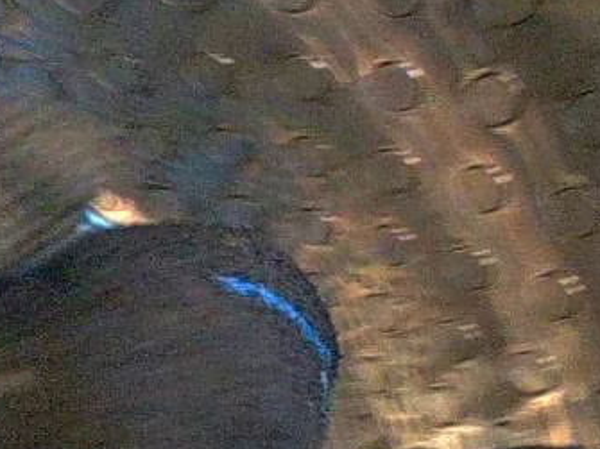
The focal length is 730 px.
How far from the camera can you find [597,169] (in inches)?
10.10

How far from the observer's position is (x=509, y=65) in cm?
25.1

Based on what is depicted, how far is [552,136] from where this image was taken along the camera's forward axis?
26.0 cm

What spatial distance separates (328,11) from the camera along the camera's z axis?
271mm

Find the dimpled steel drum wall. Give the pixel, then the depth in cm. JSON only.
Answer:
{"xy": [425, 74], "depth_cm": 27.3}

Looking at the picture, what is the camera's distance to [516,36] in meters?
0.242

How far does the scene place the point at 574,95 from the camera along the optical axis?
243mm

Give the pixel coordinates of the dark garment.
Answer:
[86, 448]

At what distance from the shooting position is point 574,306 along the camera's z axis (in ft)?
0.993
